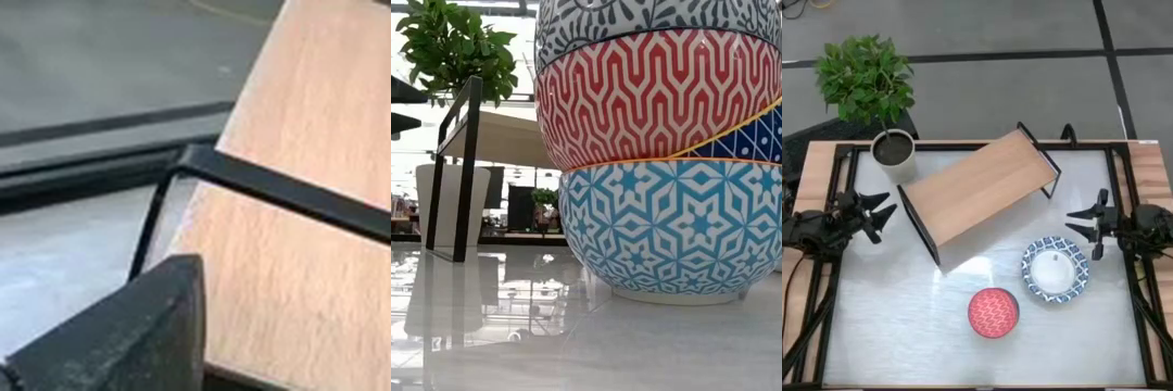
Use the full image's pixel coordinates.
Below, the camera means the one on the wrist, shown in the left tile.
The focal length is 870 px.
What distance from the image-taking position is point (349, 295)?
18.3cm

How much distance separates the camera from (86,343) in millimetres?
82

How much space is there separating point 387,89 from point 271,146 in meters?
0.110

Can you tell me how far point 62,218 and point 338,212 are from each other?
0.279 m

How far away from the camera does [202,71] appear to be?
3208 millimetres

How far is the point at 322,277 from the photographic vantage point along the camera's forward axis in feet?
0.611

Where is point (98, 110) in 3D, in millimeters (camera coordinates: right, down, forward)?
(-280, -255, 2654)

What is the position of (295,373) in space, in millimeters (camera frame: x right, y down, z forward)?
(18, 31, 153)

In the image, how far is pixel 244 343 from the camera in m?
0.157

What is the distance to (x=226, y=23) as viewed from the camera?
3.844 m

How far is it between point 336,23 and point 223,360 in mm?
306

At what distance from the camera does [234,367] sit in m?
0.150

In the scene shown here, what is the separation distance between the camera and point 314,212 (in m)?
0.212

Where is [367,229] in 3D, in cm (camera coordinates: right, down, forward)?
(4.3, 0.8, 21.3)

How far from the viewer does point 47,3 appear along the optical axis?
3367 mm

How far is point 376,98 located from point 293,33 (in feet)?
0.228
